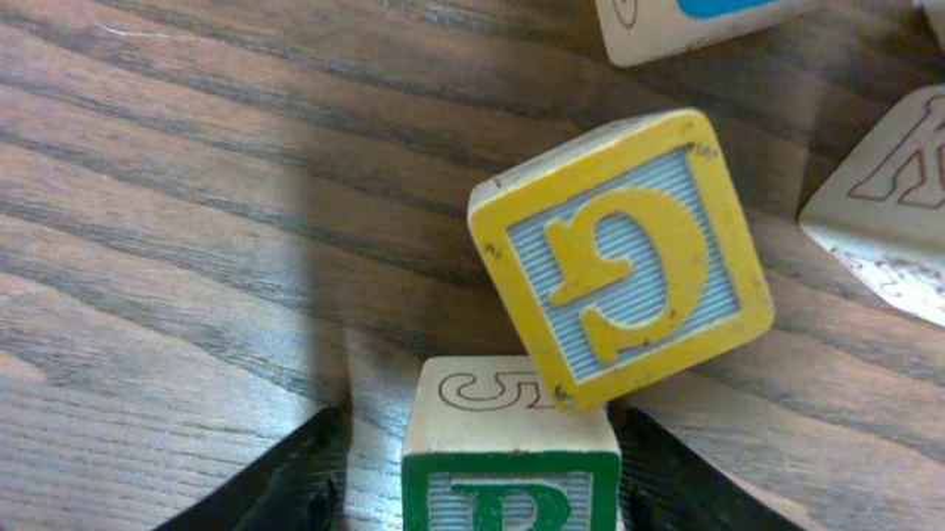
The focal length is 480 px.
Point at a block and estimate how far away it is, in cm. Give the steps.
Pixel: (609, 229)
Edge pixels: (505, 306), (740, 206)
Size in pixels = √((740 − 505)² + (306 − 206)²) = 255 px
Actual size ≈ 3.0 cm
Distance from the camera = focal length × actual size ÷ size in pixels = 480 × 3.0 ÷ 255 = 5.6 cm
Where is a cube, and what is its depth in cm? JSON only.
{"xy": [874, 211], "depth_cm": 7.1}
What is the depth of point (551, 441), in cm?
6.5
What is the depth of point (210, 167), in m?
0.085
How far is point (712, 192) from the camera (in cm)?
5.5
